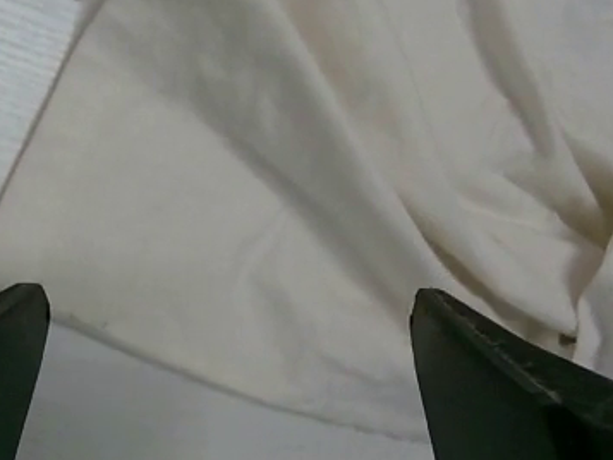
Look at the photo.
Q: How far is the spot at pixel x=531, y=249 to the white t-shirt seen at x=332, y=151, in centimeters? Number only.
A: 16.6
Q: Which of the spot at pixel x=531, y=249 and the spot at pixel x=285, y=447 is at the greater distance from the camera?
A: spot at pixel x=531, y=249
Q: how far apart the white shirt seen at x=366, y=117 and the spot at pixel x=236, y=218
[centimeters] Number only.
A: 6.4
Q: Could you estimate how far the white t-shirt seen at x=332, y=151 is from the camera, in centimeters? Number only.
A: 24.7
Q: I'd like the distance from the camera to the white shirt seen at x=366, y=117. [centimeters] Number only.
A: 26.2
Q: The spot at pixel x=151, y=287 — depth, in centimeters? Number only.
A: 22.8
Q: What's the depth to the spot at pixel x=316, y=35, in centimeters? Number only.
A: 25.4
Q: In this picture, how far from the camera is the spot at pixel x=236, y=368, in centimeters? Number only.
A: 25.1
